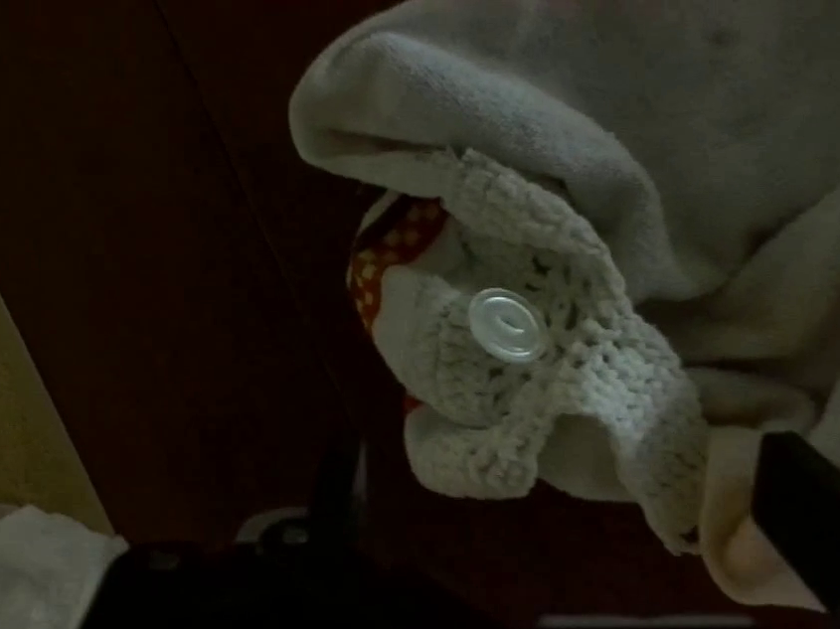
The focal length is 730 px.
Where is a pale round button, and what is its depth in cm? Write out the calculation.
Pixel: (508, 326)
Opposite edges: (484, 349), (530, 303)
Apparent size = sqrt((530 - 484)^2 + (349 - 303)^2) = 65 px
True size: about 2.4 cm
Depth = focal length * true size / apparent size = 730 * 2.4 / 65 = 27.0 cm
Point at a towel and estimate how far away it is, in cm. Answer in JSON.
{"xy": [743, 177], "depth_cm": 28.3}
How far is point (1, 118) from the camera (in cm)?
37.7
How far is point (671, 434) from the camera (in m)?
0.279
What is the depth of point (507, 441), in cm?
28.1
